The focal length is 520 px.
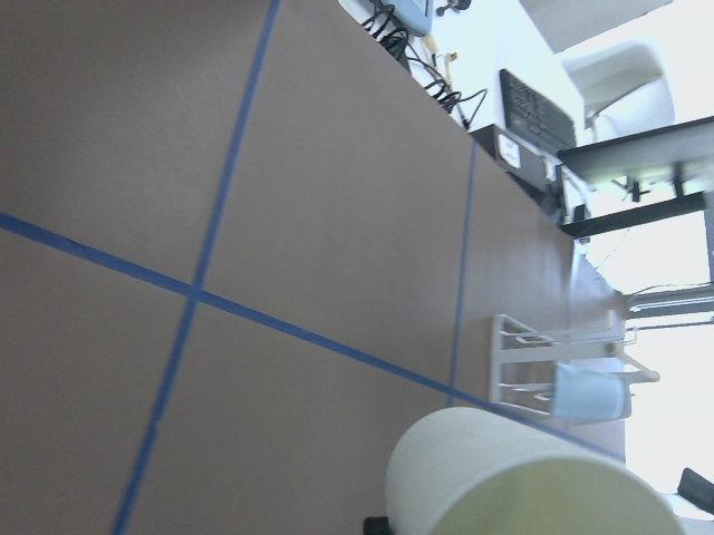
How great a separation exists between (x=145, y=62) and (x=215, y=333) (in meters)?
0.226

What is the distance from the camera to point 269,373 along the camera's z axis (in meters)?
0.461

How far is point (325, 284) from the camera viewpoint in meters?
0.530

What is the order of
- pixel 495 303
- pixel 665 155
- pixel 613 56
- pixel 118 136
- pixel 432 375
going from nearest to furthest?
pixel 118 136 < pixel 432 375 < pixel 495 303 < pixel 665 155 < pixel 613 56

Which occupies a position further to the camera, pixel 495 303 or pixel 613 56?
pixel 613 56

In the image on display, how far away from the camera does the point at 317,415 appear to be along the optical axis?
1.626 ft

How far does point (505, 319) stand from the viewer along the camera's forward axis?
2.668 feet

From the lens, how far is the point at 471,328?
0.738m

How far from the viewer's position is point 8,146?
1.093 ft

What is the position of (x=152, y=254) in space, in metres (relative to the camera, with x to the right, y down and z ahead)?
(-0.156, -0.012, 0.395)

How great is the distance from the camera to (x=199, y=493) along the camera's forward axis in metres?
0.394

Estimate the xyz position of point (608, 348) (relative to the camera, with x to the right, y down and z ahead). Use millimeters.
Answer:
(322, 100, 665)

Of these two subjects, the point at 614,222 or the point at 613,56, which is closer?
the point at 614,222

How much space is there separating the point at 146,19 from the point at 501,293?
2.028ft

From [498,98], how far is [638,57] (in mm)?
1435

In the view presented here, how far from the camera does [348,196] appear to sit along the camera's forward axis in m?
0.580

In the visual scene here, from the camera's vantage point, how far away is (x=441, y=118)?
2.497 ft

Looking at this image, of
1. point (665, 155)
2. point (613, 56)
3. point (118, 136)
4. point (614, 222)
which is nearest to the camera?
point (118, 136)

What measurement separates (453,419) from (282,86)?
0.396 metres

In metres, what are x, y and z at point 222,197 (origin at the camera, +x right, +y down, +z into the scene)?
(-0.118, -0.063, 0.452)

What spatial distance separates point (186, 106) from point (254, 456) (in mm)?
301

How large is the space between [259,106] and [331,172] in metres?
0.105

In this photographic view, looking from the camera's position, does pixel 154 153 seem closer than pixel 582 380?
Yes
